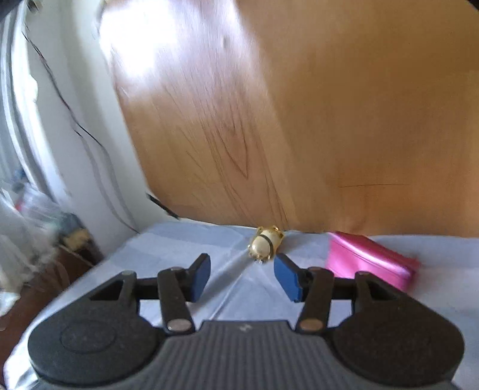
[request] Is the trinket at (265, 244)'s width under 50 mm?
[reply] Yep.
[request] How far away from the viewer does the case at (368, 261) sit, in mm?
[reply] 175 mm.
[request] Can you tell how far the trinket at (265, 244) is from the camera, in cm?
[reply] 29.1 cm.
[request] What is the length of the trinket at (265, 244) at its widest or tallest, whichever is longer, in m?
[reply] 0.052 m.
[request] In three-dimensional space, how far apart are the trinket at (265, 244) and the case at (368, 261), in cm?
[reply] 14.3 cm.
